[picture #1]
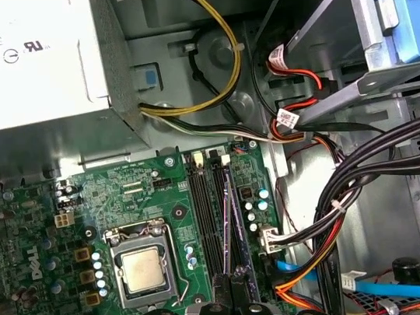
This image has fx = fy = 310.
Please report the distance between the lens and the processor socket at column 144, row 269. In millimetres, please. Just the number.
245
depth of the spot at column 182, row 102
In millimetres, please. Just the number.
276
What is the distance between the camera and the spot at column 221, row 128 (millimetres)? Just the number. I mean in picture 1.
264
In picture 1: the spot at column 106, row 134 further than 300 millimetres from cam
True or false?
False
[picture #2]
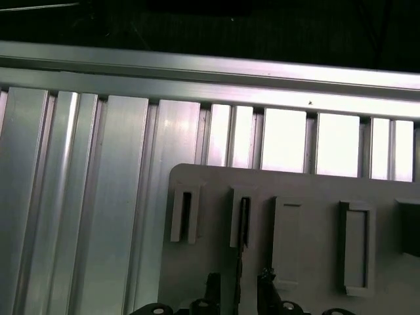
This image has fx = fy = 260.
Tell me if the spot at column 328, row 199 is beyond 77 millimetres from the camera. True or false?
True
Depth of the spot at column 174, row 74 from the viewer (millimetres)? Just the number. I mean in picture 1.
277
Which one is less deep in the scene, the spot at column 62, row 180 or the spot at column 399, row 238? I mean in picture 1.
spot at column 62, row 180
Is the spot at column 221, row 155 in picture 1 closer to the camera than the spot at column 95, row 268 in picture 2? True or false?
False
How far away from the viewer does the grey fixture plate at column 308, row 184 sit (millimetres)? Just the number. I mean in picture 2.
182
